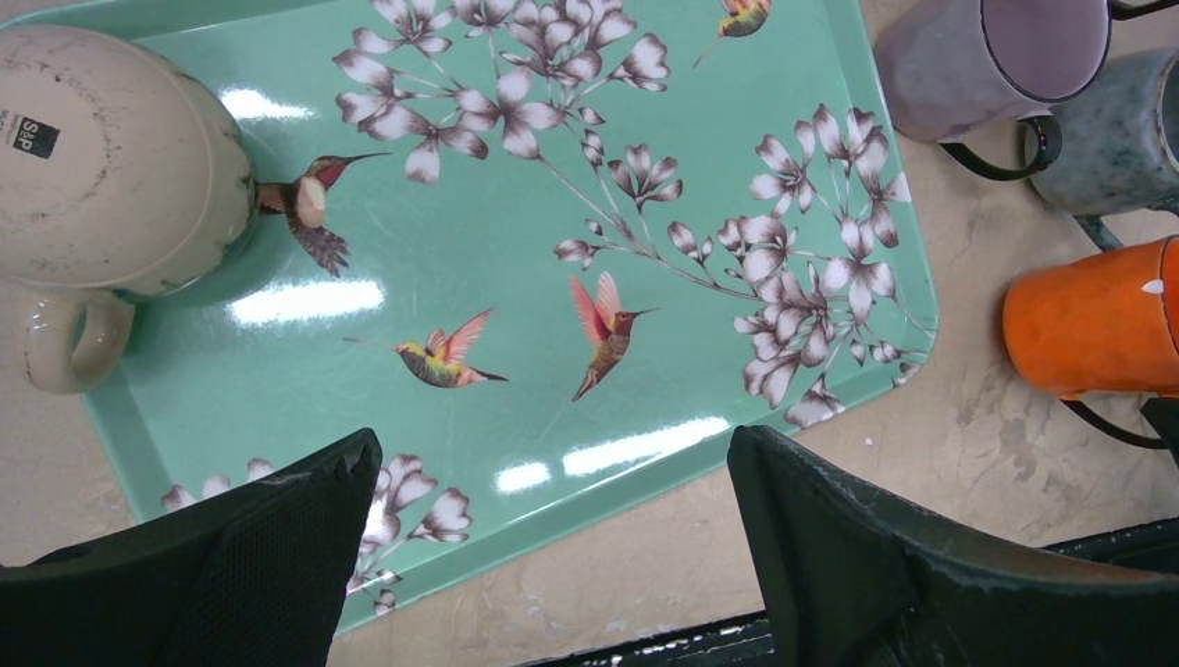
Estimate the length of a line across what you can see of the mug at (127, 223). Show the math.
Physical size ~ 12.0 cm
Opposite edges: (127, 42), (127, 339)
Apparent size = 339 - 42 = 297 px
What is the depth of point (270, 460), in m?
0.293
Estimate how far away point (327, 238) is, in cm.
29.6
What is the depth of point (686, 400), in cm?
35.0
